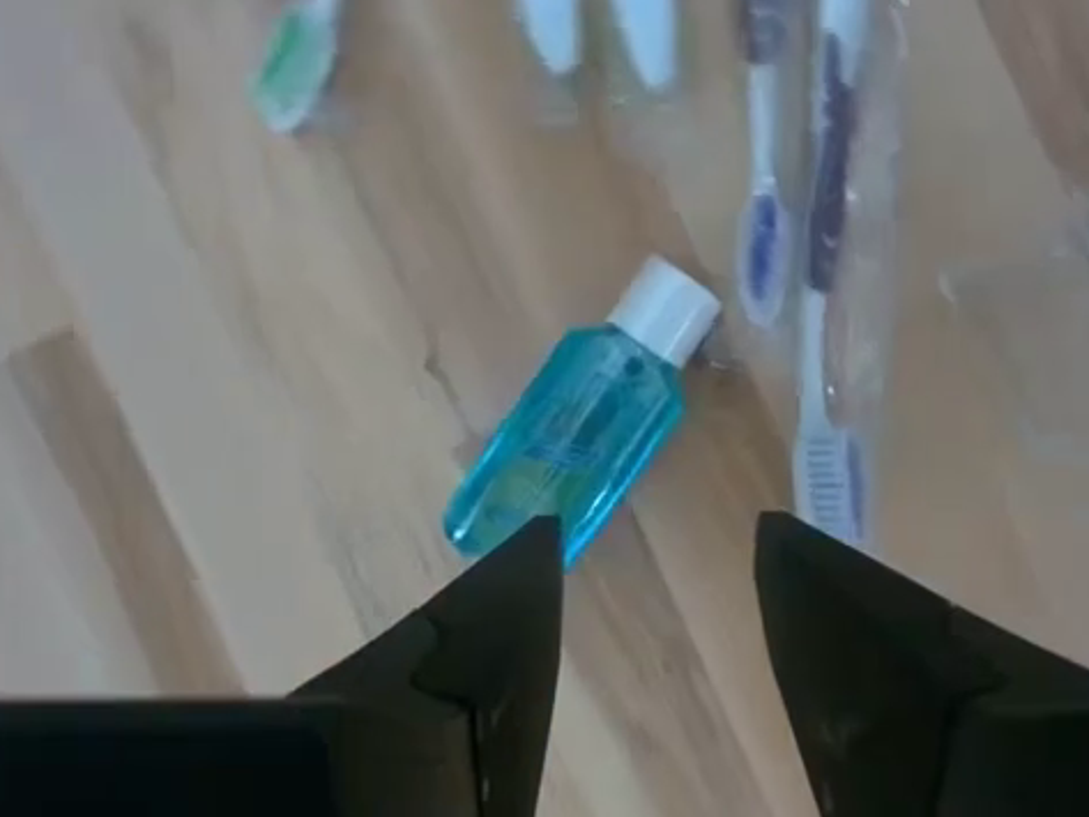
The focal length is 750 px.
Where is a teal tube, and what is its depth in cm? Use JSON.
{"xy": [572, 436], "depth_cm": 18.9}
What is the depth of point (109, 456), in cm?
22.8
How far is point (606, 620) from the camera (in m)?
0.21
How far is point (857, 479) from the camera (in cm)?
19.4
